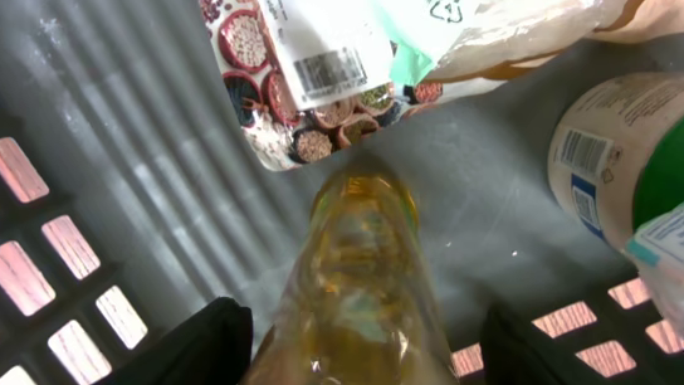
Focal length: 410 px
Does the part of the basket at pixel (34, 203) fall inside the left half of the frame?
yes
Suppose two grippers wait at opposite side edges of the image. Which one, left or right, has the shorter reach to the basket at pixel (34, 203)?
left
